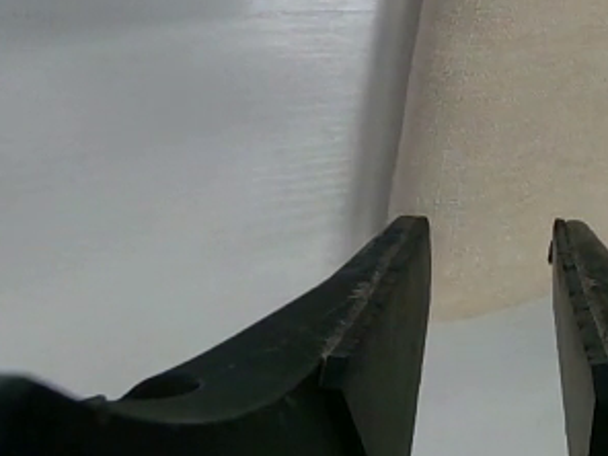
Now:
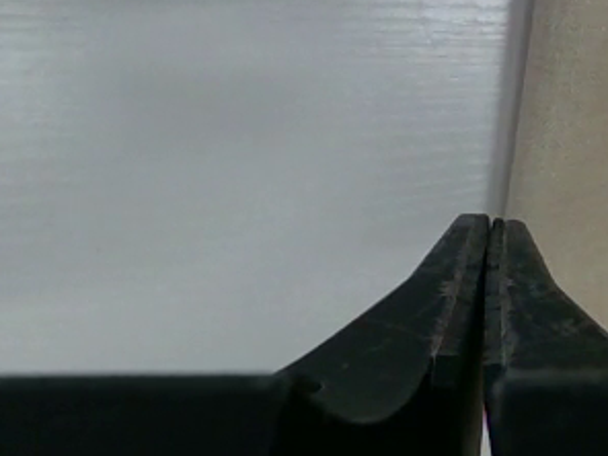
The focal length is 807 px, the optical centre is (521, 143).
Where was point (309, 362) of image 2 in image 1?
on the gripper
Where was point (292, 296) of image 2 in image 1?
hidden
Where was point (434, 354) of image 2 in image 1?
on the gripper
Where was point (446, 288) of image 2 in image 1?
on the gripper
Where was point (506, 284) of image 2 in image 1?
on the gripper
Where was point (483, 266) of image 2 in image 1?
on the gripper
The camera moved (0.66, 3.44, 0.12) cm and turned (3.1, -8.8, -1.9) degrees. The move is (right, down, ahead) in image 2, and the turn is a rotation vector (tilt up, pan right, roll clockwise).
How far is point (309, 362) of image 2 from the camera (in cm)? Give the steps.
In image 1: it moves with the camera, so can't triangulate
Estimated depth ≈ 8.3 cm
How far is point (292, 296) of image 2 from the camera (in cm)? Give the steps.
In image 1: hidden, so can't triangulate
Estimated depth ≈ 23.0 cm
